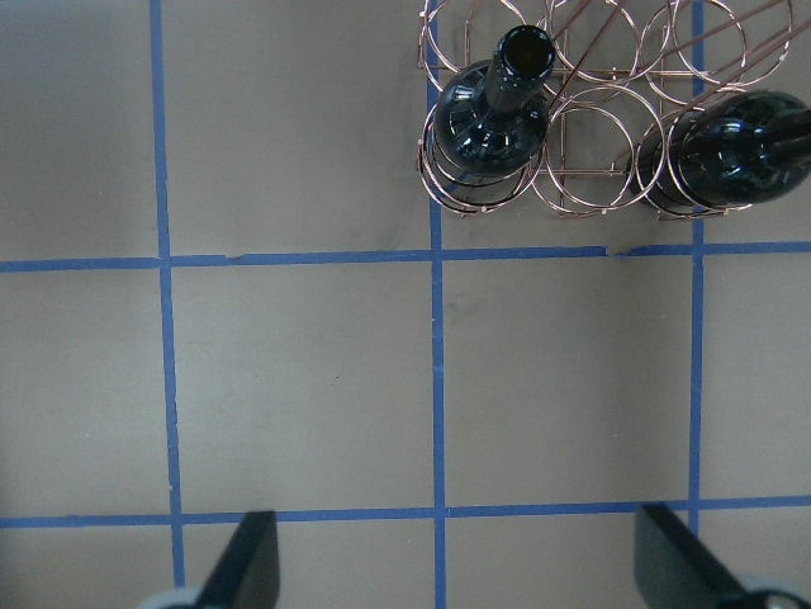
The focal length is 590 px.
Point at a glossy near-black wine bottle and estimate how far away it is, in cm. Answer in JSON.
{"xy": [739, 152], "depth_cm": 35.9}
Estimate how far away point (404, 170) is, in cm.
52.3
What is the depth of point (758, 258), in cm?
53.1
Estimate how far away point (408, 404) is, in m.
0.538
